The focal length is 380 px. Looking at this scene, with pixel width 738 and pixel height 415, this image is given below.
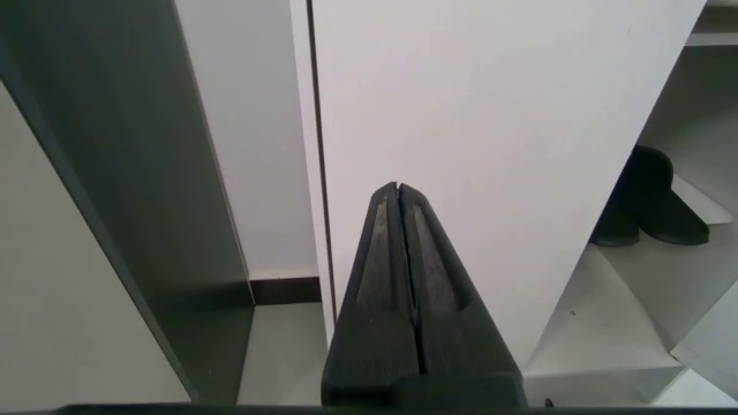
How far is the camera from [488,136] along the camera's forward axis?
273mm

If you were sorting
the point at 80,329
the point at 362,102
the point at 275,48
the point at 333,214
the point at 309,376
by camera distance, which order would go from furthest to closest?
the point at 309,376
the point at 275,48
the point at 80,329
the point at 333,214
the point at 362,102

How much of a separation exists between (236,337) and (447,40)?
570 millimetres

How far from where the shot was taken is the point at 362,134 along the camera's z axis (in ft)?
0.862

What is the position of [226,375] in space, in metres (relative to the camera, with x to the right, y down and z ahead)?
(-0.213, 0.249, 0.582)

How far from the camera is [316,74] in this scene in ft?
0.772

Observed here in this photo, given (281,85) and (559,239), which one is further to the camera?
(281,85)

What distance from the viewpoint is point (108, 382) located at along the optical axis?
1.442 ft

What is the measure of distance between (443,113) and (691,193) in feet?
1.386

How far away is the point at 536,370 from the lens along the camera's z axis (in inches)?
20.55

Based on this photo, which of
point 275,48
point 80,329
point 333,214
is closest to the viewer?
point 333,214

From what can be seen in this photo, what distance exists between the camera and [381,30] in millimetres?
223

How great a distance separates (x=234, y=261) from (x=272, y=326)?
0.163 metres

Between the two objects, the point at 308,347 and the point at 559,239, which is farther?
the point at 308,347

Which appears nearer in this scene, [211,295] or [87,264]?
[87,264]

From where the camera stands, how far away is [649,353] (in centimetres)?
54.0

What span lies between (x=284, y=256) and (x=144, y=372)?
0.985 feet

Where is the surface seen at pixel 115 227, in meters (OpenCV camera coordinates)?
(-0.210, 0.014, 0.320)

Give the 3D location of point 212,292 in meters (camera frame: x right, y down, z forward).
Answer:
(-0.217, 0.114, 0.539)

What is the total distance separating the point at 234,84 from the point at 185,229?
0.199 meters

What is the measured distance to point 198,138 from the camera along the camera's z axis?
50.4 centimetres

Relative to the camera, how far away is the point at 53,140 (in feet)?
0.846

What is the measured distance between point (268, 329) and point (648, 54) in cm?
67.7
